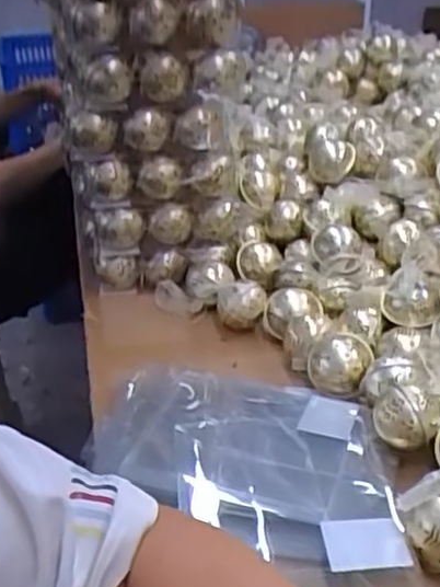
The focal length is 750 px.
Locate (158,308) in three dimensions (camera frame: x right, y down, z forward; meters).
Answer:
(-0.073, 0.018, 0.892)

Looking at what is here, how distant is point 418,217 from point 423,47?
0.718m

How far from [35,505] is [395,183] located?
2.328 ft

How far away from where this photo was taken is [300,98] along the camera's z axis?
1.480 meters

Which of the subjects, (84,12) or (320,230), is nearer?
(84,12)

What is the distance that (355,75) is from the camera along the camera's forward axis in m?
1.404

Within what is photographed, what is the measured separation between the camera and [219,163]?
0.882 m

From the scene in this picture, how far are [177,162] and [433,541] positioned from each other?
0.529m

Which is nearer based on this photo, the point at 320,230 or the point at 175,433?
the point at 175,433

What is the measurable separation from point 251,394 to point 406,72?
817 mm

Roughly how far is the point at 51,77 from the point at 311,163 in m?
0.676

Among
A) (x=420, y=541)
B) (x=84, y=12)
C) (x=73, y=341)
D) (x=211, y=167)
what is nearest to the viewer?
(x=420, y=541)

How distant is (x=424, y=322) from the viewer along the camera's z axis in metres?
0.738

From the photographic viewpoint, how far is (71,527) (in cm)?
30.2

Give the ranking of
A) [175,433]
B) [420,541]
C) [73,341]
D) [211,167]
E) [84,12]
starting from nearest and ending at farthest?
[420,541] < [175,433] < [84,12] < [211,167] < [73,341]

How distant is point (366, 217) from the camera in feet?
2.989

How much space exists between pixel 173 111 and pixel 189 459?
1.314 ft

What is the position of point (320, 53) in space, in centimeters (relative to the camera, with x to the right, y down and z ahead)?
(19.6, -46.7, 150.1)

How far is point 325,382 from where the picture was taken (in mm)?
707

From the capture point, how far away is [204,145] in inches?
34.57

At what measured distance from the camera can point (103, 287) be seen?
95.0cm

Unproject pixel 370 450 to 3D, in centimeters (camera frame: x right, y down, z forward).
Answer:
(13.0, 13.6, 63.8)

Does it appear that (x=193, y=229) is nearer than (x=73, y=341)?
Yes
